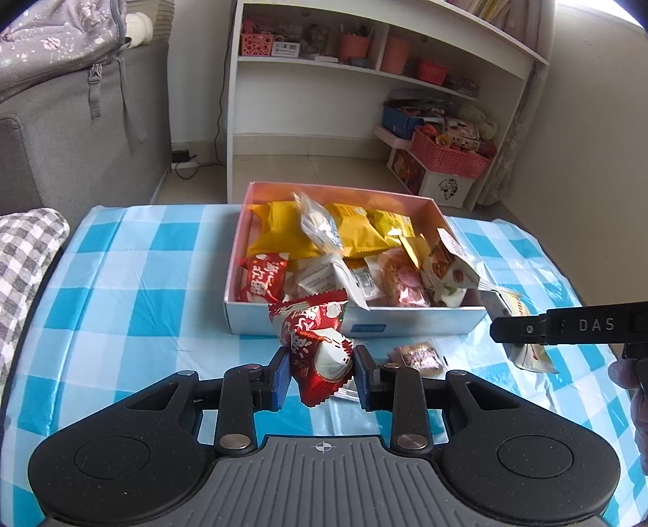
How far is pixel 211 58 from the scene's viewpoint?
31.59 inches

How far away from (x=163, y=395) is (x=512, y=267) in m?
0.474

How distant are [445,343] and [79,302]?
0.383m

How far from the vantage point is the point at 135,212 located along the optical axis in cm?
34.5

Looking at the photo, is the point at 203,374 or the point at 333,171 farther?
the point at 333,171

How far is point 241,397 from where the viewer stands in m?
0.078

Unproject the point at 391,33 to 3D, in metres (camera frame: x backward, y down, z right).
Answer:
(-0.845, -0.939, 0.255)

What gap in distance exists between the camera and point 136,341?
0.232 metres

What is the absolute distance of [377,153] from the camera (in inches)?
51.38

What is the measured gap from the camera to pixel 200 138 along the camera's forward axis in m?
1.021

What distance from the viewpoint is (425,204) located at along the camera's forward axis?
397 millimetres

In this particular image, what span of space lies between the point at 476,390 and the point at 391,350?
0.194 meters

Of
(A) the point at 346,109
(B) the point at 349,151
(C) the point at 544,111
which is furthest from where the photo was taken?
(B) the point at 349,151

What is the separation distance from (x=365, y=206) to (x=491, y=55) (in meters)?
0.823

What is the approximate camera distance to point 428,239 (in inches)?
15.43

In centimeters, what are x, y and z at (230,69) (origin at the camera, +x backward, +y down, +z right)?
(-59.2, -52.6, -23.4)

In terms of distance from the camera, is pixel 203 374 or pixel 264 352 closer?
pixel 203 374

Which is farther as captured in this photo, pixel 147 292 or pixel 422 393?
pixel 147 292

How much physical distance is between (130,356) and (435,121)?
3.812 feet

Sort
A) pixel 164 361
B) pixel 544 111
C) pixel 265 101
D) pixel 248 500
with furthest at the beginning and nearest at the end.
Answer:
pixel 265 101 → pixel 544 111 → pixel 164 361 → pixel 248 500

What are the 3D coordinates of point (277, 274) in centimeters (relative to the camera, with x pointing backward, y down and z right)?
(-27.0, -0.6, -4.2)

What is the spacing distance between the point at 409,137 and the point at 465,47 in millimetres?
464

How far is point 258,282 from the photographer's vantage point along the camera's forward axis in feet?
0.846
